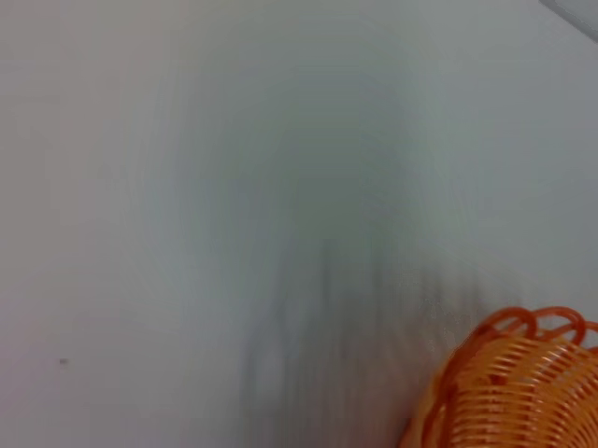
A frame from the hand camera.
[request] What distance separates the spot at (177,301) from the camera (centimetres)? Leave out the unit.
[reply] 17.1
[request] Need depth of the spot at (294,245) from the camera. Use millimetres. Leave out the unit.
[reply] 203
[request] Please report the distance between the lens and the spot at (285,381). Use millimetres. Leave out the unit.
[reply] 186
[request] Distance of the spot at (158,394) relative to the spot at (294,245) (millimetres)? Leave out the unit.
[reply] 70
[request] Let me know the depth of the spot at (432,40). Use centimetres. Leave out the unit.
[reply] 28.6
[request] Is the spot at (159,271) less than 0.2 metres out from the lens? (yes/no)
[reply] yes
